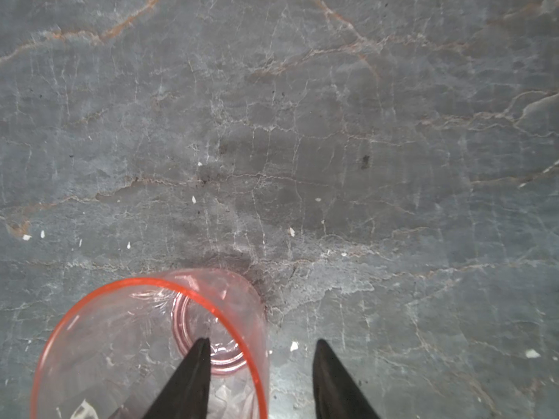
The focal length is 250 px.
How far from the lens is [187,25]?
18.5cm

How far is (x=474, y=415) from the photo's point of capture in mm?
160

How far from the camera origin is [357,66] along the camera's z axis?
0.176 meters

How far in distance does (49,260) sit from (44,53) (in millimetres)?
157

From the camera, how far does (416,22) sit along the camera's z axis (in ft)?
0.577

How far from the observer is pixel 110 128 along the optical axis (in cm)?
18.5

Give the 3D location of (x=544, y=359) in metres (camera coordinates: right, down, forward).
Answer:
(0.152, 0.081, 0.160)

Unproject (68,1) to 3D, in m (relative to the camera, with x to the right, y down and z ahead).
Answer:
(-0.173, -0.160, 0.194)

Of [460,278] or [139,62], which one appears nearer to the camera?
[460,278]

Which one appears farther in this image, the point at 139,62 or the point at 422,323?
the point at 139,62

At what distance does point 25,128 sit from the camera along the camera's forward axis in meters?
0.190

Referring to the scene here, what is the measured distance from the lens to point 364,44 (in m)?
0.177

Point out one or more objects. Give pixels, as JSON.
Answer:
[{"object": "pink glass", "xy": [134, 331]}]

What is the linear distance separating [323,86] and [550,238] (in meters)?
0.162

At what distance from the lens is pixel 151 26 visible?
18.7 centimetres

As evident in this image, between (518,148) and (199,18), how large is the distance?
0.230 m

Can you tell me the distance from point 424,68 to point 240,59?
12.4cm
